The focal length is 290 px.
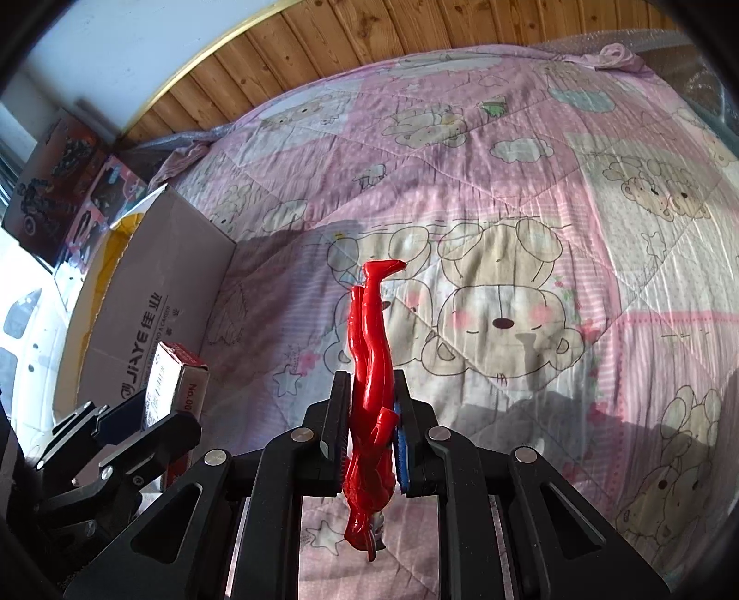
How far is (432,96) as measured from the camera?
0.32m

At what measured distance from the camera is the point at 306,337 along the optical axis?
22.4 cm

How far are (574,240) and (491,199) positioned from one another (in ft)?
0.26

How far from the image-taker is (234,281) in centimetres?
28.8

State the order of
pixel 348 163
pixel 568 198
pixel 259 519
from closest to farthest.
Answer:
pixel 259 519 < pixel 568 198 < pixel 348 163

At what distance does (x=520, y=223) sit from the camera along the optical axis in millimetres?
195

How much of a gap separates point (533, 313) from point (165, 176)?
30.08 inches

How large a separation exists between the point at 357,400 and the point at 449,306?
114mm

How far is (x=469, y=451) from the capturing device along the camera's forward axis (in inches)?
2.74

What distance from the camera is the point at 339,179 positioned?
293mm

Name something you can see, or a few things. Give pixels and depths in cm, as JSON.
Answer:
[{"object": "pink cartoon-bear quilt", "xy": [508, 231], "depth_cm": 19.6}]

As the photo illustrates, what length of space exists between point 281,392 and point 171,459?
0.13 metres

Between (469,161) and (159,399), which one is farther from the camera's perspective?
(469,161)

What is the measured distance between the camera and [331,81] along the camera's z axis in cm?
43.4

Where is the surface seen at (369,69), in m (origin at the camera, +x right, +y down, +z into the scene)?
(0.007, -0.456, 0.411)

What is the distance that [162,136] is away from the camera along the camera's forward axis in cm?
56.6

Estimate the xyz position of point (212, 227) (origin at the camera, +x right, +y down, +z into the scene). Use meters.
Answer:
(-0.172, -0.088, 0.277)

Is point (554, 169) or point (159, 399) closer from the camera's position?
point (159, 399)
